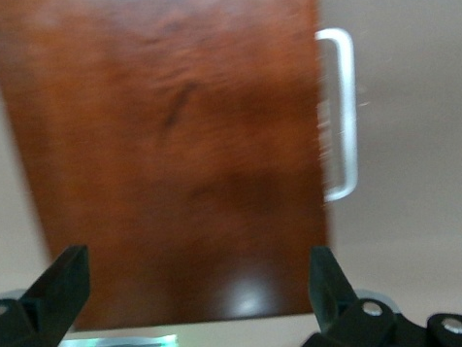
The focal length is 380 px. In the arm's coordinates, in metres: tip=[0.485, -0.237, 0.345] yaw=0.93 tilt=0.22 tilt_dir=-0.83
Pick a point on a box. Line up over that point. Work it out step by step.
Box: pixel (163, 123)
Spot straight below the gripper: (217, 140)
Gap right in the image: about -0.043 m
Gap up in the image: about 0.014 m
Image right, in the arm's axes = (cos(yaw), sin(yaw)) = (cos(0.93), sin(0.93)) = (0.598, 0.802)
Image up, in the arm's axes = (-sin(yaw), cos(yaw)) = (-0.802, 0.598)
Move = gap right * image right + gap up * image up = -0.043 * (0.598, 0.802) + 0.014 * (-0.802, 0.598) = (-0.037, -0.026) m
Goal = tip + move = (0.485, -0.237) + (-0.037, -0.026) = (0.448, -0.263) m
Distance to move = sqrt((-0.037)^2 + (-0.026)^2) = 0.045 m
Lined up to begin with (within 0.02 m)? 0.045 >= 0.02, so no
